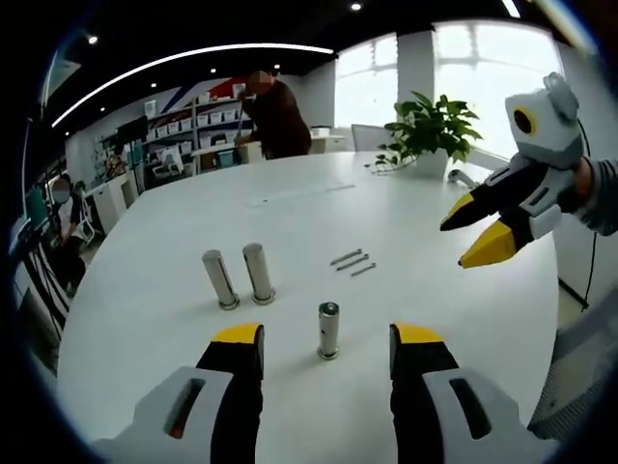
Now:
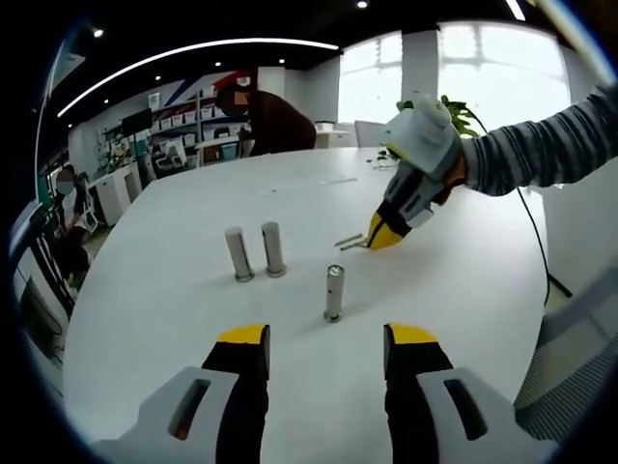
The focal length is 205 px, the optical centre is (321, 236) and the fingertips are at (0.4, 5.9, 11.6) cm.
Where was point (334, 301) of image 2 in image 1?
[329, 339]
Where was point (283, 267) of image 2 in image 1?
[271, 293]
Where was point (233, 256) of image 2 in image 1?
[214, 282]
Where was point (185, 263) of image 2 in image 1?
[169, 285]
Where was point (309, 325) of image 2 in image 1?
[303, 361]
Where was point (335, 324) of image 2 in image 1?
[331, 361]
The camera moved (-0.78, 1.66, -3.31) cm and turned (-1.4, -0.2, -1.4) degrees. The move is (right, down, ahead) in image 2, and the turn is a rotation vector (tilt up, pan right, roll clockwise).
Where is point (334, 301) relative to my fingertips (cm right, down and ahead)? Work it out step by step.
Match in image 1: (329, 339)
Lens distortion: too large to triangulate
Estimated depth ≈ 17.4 cm
Right of the camera ≈ 1.2 cm
Down from the camera ≈ 5.7 cm
Offset = (right, down, depth) - fingertips = (1.2, 5.7, 17.4) - (0.4, 5.9, 11.6) = (0.8, -0.2, 5.8) cm
Between the fingers? no
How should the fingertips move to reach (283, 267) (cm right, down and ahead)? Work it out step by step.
Match in image 1: (271, 293)
Lens distortion: too large to triangulate
Estimated depth ≈ 24.7 cm
Right of the camera = (x - centre x) · depth / focal length = (283 - 321) · 24.7 / 205 = -4.6 cm
Down from the camera = (y - centre y) · depth / focal length = (267 - 236) · 24.7 / 205 = 3.7 cm
Offset = (right, down, depth) - fingertips = (-4.6, 3.7, 24.7) - (0.4, 5.9, 11.6) = (-5.0, -2.2, 13.1) cm
Between the fingers? no
